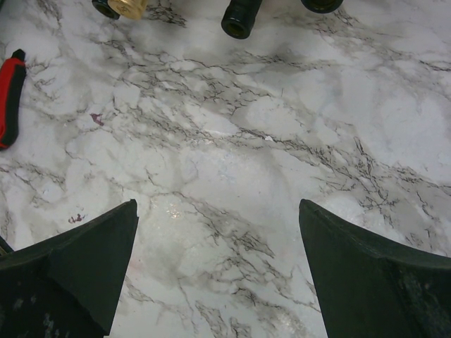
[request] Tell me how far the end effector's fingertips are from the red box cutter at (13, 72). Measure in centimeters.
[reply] 42.3 cm
